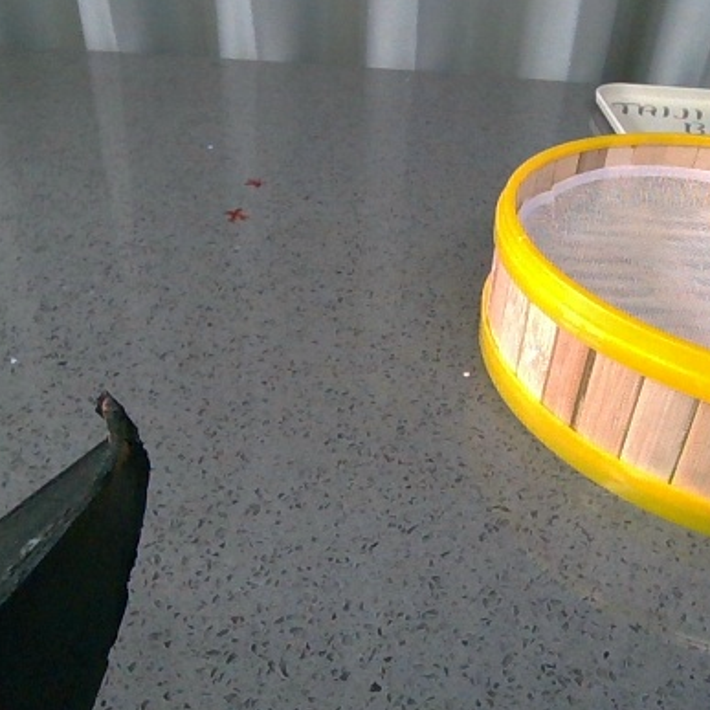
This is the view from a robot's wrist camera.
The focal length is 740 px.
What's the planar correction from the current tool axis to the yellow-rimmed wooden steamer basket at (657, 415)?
Move the gripper 0.080 m right and 0.080 m down.

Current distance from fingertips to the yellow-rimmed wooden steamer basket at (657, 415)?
Estimated at 0.155 m.

